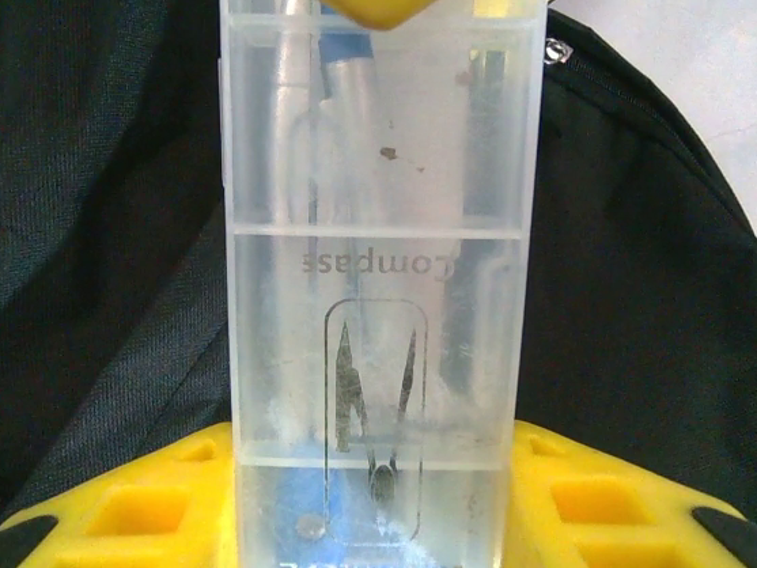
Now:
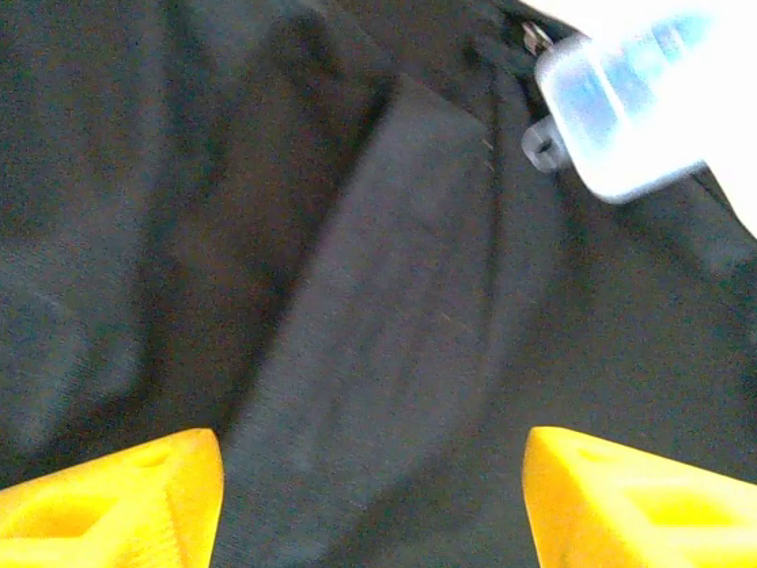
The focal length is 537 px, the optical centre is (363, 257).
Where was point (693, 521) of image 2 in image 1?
on the gripper
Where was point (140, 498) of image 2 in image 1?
on the gripper
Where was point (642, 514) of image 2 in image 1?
on the gripper
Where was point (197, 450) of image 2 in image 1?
on the gripper
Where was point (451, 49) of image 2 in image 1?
out of view
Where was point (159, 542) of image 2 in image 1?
on the gripper
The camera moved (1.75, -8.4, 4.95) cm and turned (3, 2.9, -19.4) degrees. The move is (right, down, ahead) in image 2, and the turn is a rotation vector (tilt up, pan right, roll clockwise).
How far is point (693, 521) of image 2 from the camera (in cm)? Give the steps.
Match in image 1: it moves with the camera, so can't triangulate
Depth ≈ 7.0 cm
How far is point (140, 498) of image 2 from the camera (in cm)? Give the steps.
Match in image 1: it moves with the camera, so can't triangulate
Depth ≈ 6.7 cm
